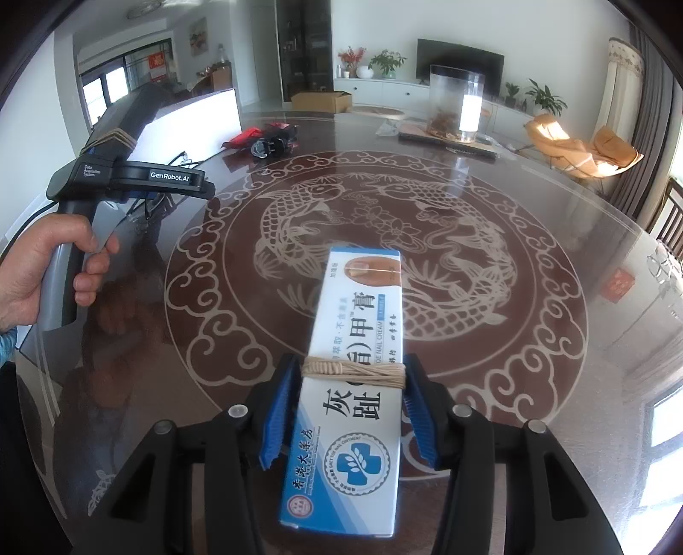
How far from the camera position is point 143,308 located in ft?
0.500

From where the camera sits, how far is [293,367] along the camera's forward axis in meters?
0.102

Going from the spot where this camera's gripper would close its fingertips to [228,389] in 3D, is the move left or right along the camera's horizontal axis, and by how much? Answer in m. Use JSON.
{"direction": "left", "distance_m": 0.062}

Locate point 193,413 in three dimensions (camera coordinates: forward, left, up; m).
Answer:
(0.110, 0.080, -0.063)

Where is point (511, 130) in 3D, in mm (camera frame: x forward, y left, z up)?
(1774, -1570, 1545)

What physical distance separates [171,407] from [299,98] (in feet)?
10.437

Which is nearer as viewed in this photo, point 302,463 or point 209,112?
point 302,463

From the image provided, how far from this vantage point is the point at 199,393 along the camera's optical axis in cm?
11.8

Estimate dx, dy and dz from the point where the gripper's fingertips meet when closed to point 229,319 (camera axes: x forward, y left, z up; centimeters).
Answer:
(1.9, 7.2, 2.0)

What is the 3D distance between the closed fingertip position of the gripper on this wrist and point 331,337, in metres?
0.026

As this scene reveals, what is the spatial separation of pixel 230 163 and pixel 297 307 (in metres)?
0.274

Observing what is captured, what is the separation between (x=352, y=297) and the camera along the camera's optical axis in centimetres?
12.5

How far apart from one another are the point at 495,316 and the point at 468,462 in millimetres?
117

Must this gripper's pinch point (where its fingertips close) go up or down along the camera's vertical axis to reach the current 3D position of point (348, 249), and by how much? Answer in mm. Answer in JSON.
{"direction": "up", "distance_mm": 61}

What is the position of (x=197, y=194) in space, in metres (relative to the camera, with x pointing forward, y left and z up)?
(0.202, 0.137, 0.090)

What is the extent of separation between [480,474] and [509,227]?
8.83 inches

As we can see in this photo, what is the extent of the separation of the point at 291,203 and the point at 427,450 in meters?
0.217

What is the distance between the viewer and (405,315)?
0.148 metres

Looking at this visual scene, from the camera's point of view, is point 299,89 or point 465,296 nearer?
point 465,296

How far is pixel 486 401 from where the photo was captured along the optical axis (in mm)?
113

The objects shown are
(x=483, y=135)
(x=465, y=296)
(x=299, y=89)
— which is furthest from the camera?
(x=299, y=89)

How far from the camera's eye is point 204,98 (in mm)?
263

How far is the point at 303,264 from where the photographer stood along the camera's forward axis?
175 mm

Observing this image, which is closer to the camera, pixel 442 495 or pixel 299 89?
pixel 442 495

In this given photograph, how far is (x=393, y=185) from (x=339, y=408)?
0.727ft

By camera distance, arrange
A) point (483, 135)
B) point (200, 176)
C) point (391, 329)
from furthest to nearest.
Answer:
point (483, 135) → point (200, 176) → point (391, 329)

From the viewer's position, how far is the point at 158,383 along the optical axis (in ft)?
0.389
